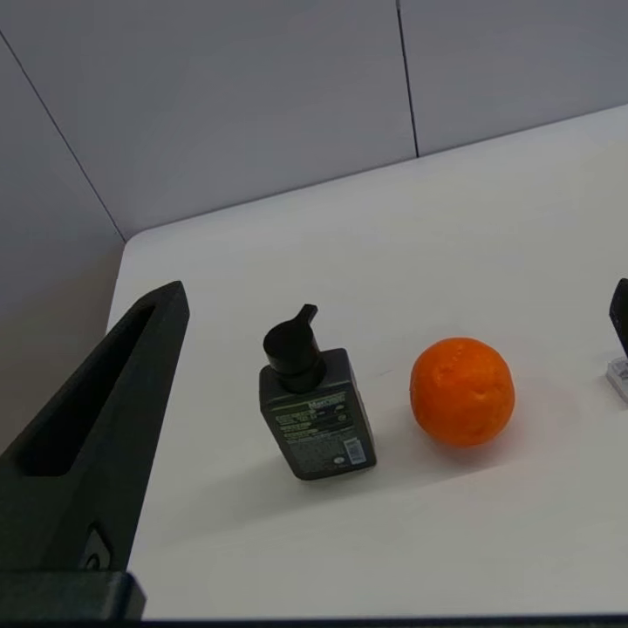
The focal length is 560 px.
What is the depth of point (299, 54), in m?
0.613
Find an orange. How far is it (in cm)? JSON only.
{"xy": [463, 392], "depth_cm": 38.2}
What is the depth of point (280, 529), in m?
0.409
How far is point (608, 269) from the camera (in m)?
0.530
